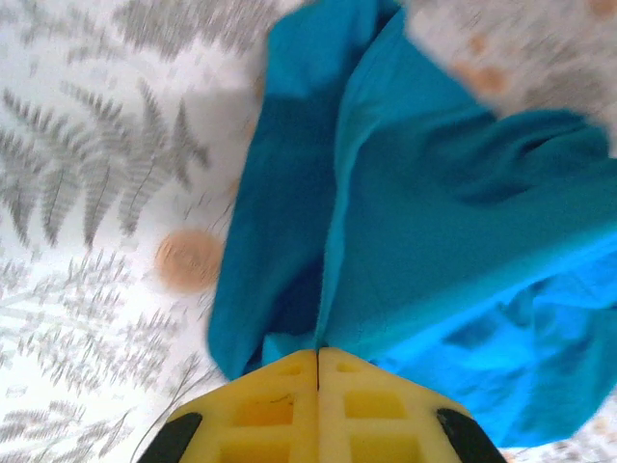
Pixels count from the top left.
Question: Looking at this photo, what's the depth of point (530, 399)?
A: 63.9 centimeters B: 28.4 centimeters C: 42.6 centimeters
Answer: B

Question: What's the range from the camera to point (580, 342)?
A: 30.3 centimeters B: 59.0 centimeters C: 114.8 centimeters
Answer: A

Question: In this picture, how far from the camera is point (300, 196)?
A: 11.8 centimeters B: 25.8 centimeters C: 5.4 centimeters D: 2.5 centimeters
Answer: B

